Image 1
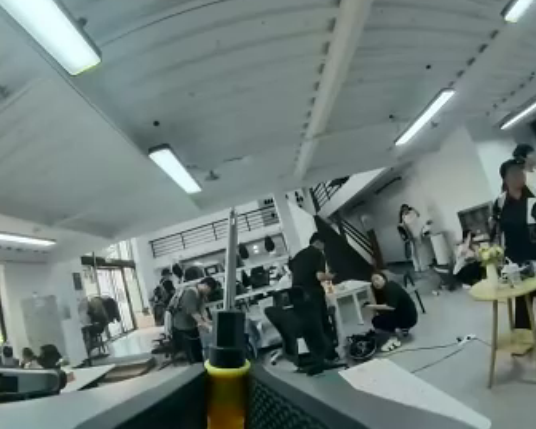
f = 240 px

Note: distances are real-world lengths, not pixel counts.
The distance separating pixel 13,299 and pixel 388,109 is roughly 6.81 metres.
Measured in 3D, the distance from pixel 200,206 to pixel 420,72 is 3.87 metres.
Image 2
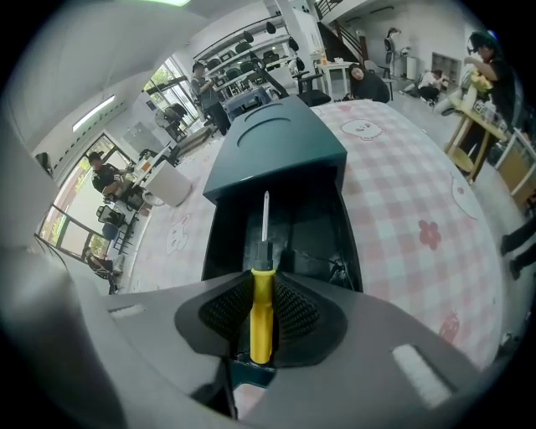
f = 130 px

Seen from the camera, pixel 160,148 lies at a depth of 3.49 metres.
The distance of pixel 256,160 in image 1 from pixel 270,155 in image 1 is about 0.22 metres.
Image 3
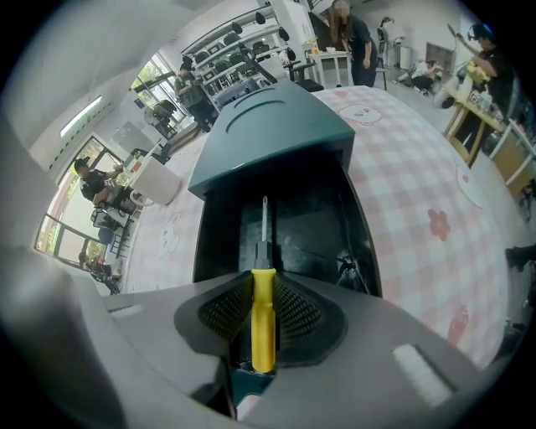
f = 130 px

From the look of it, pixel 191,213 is 0.21 metres from the camera.
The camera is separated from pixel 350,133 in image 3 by 0.07 metres.
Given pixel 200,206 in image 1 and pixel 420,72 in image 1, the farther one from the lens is pixel 200,206 in image 1.
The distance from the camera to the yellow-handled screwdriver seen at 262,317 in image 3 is 0.09 metres.
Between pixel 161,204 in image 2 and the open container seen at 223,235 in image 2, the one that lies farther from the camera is pixel 161,204 in image 2.
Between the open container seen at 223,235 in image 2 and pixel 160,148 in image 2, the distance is 5.46 metres.
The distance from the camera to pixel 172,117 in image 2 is 3.91 metres.
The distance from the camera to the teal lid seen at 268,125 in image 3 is 0.11 metres.
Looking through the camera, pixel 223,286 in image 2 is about 0.08 metres away.
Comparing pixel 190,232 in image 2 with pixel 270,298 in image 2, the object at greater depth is pixel 190,232 in image 2.
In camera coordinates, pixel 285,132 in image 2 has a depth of 0.14 metres.
